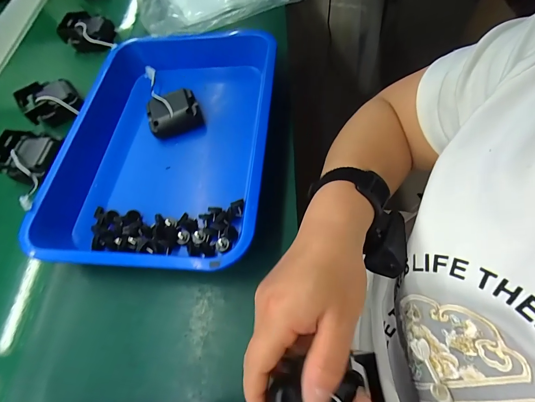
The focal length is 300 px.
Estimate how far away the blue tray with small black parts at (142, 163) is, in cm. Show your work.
Edges: (20, 226), (256, 224)
Real span ≈ 30.8 cm
Span in pixels = √((256 − 20)² + (226 − 224)²) = 236 px
Depth = focal length × real span ÷ span in pixels = 300 × 30.8 ÷ 236 = 39.2 cm
